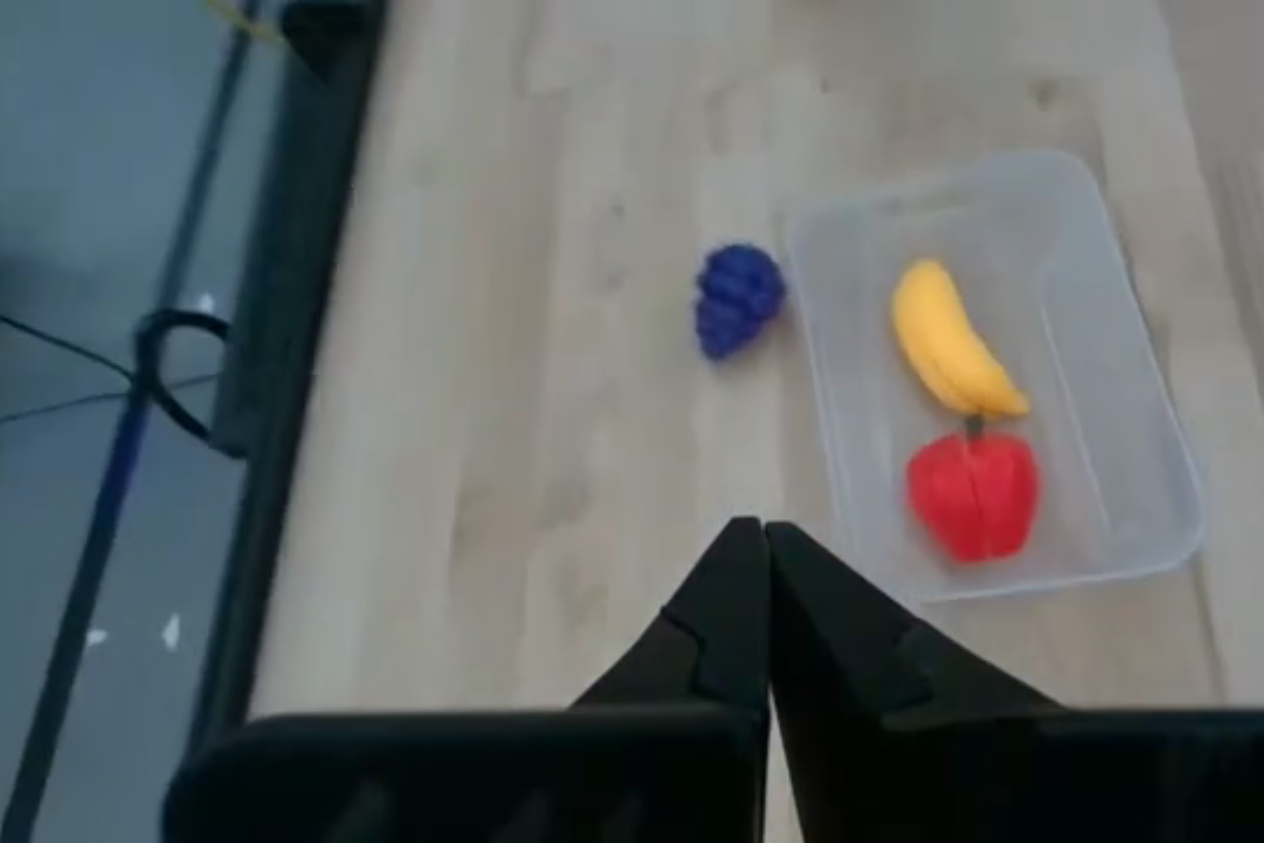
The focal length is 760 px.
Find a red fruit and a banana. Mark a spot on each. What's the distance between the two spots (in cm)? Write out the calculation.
Red fruit: at (972, 471), depth ~ 32.1 cm
Banana: at (953, 361), depth ~ 36.0 cm
Gap in the image plane ~ 5.0 cm
Depth gap = 36.0 - 32.1 = 3.9 cm
Total distance = sqrt(gap in the image plane**2 + depth gap**2) = sqrt(5.0**2 + 3.9**2) = 6.3 cm
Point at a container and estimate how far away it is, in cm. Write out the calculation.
Position in the image: (1005, 218)
Edge pixels: (820, 407), (1150, 350)
Span in the image = sqrt((1150 - 820)**2 + (407 - 350)**2) = 335 px
Real span ~ 16.5 cm
Depth = focal length * real span / span in the image = 760 * 16.5 / 335 = 37.4 cm
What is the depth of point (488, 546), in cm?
41.2
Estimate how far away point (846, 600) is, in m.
0.079
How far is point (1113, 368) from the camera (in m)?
0.375
